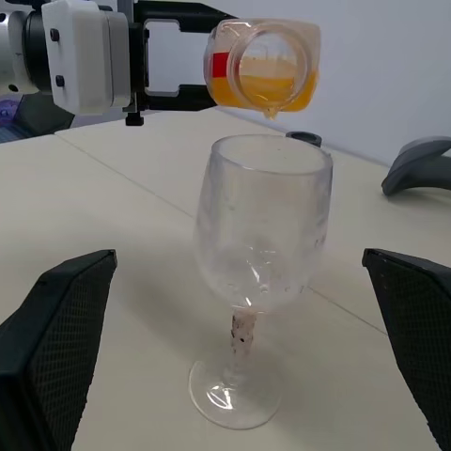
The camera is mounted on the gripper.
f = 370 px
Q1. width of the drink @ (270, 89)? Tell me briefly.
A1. That'd be about 5.4 cm.

